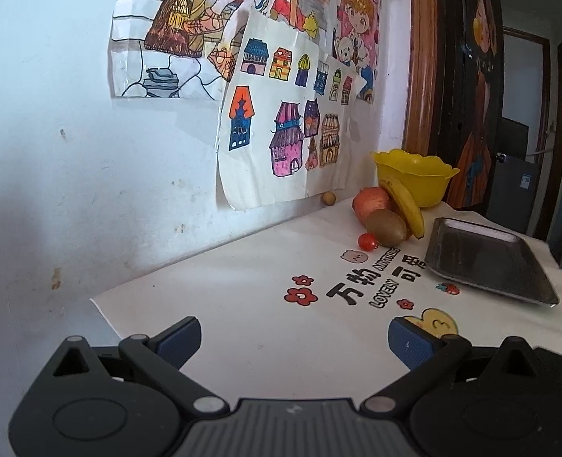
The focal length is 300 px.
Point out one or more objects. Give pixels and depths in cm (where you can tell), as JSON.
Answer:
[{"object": "red apple", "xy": [370, 202], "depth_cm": 44.2}, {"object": "metal tray", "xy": [490, 261], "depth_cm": 37.4}, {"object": "brown kiwi", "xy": [386, 227], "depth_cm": 39.4}, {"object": "yellow bowl", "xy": [415, 174]}, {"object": "banana", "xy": [407, 205], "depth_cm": 40.8}, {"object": "small brown round fruit", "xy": [328, 198], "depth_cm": 55.8}]

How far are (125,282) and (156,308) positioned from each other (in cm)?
5.8

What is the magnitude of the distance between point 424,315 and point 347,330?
86mm

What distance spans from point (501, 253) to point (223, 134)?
0.480 m

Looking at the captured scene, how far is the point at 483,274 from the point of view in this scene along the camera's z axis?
334 mm

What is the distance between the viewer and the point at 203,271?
0.296 meters

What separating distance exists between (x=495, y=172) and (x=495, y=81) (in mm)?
547

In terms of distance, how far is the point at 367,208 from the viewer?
44.4 centimetres

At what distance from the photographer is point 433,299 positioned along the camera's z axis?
0.275 metres

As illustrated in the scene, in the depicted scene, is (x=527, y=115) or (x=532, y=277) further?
(x=527, y=115)

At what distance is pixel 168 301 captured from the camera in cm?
24.1

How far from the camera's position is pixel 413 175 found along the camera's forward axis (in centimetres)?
56.3

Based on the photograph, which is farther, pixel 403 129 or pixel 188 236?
pixel 403 129

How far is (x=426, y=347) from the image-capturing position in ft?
0.299

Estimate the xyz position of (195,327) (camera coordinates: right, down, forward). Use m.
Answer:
(-0.038, 0.043, 0.120)

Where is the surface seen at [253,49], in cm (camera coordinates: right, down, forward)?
(-3.5, -22.2, 31.3)

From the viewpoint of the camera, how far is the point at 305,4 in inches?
14.19

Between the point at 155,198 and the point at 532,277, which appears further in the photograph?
the point at 532,277
